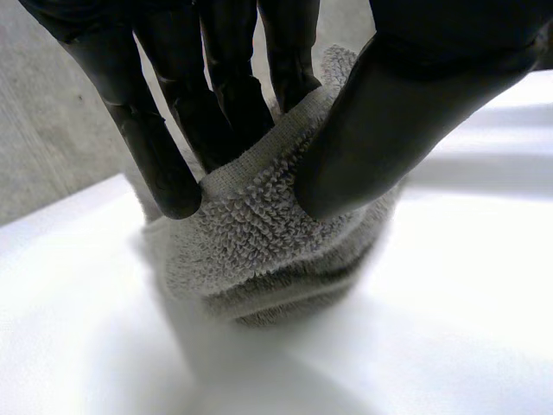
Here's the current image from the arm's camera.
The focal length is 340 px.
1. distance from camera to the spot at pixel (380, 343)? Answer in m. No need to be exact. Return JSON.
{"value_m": 0.25}
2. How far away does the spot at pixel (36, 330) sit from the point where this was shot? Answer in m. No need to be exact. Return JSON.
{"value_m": 0.33}
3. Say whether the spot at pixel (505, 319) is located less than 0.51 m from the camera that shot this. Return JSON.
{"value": true}
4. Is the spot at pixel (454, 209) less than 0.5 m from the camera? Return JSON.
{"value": true}
